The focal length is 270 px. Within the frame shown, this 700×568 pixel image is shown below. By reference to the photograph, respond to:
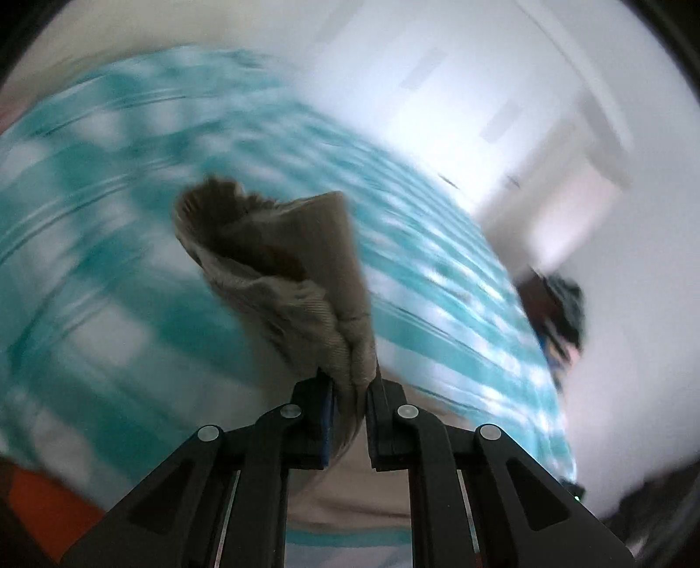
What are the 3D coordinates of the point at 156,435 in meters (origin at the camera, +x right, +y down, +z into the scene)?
(-0.178, 0.137, 0.178)

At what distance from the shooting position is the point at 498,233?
2.70m

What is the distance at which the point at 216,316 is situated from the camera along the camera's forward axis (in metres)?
0.31

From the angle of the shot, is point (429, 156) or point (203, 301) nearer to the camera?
point (203, 301)

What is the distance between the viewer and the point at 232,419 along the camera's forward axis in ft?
0.79

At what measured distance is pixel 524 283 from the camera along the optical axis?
1.89 meters

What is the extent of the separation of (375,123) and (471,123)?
81.5 centimetres

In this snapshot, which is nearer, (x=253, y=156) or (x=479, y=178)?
(x=253, y=156)

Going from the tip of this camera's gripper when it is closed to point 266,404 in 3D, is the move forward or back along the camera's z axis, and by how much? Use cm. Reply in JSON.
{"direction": "forward", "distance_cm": 14.5}

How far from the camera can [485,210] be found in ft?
8.26

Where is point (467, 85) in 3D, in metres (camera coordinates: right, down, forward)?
(0.973, -1.637, 1.542)

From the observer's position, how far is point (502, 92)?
1.50 meters

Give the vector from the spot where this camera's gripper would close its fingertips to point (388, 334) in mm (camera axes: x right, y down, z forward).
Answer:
(76, 47, 350)

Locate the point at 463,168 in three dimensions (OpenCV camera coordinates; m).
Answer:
(1.032, -1.062, 2.048)

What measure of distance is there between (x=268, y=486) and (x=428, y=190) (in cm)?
157.5

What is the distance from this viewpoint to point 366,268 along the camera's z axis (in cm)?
56.6

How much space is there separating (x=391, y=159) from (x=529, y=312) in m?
1.51

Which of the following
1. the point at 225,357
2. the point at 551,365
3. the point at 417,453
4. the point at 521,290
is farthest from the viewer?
the point at 521,290

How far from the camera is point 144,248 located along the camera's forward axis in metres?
0.30

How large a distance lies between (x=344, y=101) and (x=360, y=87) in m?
0.18

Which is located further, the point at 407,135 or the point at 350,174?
the point at 407,135

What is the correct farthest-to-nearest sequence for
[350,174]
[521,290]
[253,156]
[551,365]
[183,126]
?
[521,290] → [551,365] → [350,174] → [253,156] → [183,126]

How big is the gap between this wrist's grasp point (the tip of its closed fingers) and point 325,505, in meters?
0.20

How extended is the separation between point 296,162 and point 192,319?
1.940ft

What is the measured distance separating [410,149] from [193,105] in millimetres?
1954

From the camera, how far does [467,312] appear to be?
0.72 m

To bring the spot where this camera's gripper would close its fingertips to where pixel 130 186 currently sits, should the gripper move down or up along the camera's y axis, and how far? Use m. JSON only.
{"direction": "up", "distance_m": 0.209}
